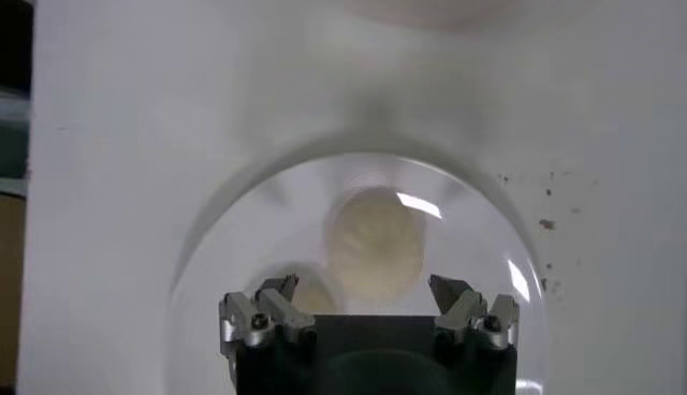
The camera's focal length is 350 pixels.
**What's the distance to point [39, 295] from the camera position?**
about 277 mm

**How long would a straight line from point [509, 35] to the baozi at [375, 243] be?**
about 221 mm

**In this picture, how far from the camera is the baozi at [375, 243]?**
about 297 mm

**I'm wondering how far point [39, 295] is from point [23, 140].**
about 679 mm

**dist point [412, 64] to point [388, 240]?**
about 153 mm

**Compute the depth of point [412, 64] in camera coordinates.**
about 304 mm

**how far away is point [609, 306] from the camera in this shot**
about 330 mm

